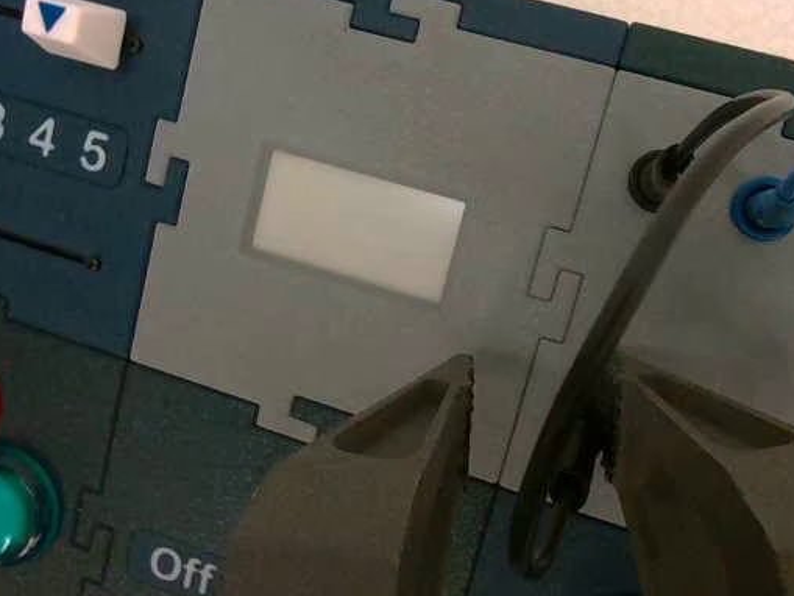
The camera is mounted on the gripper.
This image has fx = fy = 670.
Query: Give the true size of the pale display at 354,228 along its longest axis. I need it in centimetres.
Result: About 4.8cm.
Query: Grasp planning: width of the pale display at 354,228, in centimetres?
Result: About 2.4cm.
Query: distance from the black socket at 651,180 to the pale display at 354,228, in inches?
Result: About 2.7in.
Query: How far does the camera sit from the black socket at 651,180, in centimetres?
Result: About 14.0cm.
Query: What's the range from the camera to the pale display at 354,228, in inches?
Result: About 6.0in.
